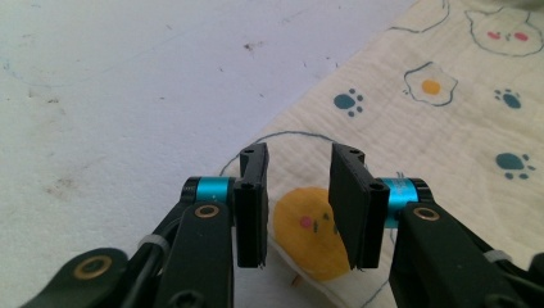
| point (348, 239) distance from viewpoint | 8.1 centimeters |
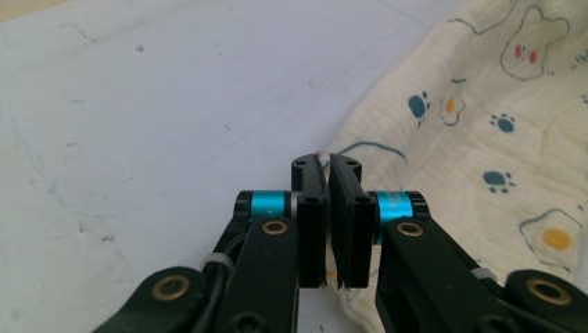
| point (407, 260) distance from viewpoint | 6.2 centimeters |
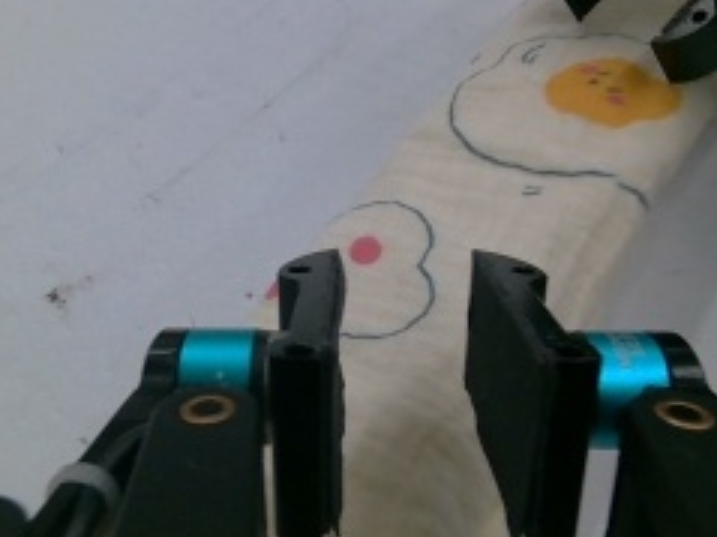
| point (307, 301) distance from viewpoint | 8.6 centimeters |
